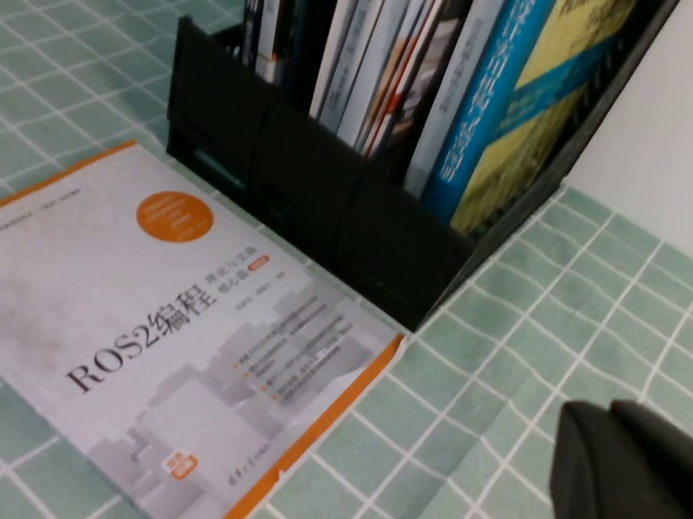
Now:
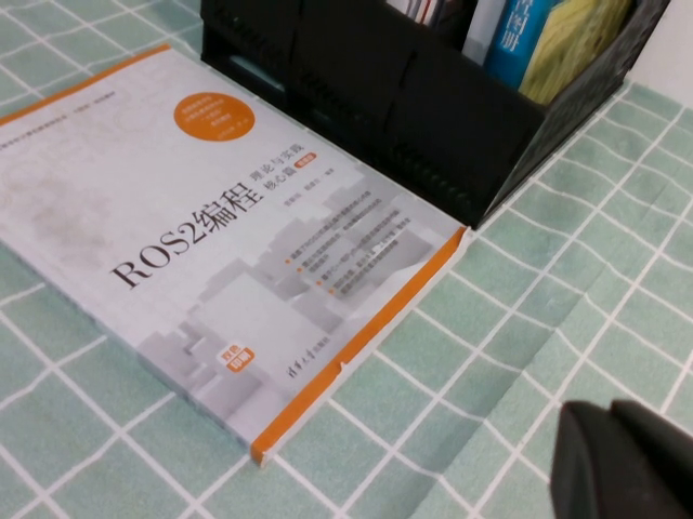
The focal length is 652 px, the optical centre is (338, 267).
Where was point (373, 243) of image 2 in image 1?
[316, 349]
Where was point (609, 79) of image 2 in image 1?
[541, 191]
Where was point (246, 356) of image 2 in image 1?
[189, 463]
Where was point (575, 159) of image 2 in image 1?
[509, 263]
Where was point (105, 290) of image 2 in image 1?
[59, 394]
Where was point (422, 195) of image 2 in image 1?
[367, 297]
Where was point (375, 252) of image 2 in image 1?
[318, 358]
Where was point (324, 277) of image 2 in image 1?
[269, 382]
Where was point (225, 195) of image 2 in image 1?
[180, 297]
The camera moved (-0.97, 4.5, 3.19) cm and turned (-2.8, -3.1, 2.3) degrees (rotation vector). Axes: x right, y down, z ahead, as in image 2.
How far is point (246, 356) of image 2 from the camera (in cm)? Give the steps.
In image 1: (189, 463)
Lens distortion: small
With the camera's turn undone = (189, 463) rotated by (2.8, 3.1, -2.3) degrees = (235, 432)
Shift in y = 432 - 356 = 76 px
Pixels from centre = 432 - 267 = 165 px
Depth = (focal length · move down - pixels from centre · move ahead) / shift = (652 · 4.5 - 165 · 3.19) / 76 = (2934 - 526.35) / 76 = 2407.65 / 76 = 31.7 cm
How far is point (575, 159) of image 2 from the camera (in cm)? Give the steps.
In image 1: (509, 263)
Lens distortion: small
With the camera's turn undone = (509, 263) rotated by (2.8, 3.1, -2.3) degrees = (547, 223)
Shift in y = 223 - 159 = 64 px
Pixels from centre = 223 - 267 = -44 px
Depth = (focal length · move down - pixels from centre · move ahead) / shift = (652 · 4.5 - (-44) · 3.19) / 64 = (2934 - (-140.36)) / 64 = 3074.36 / 64 = 48.0 cm
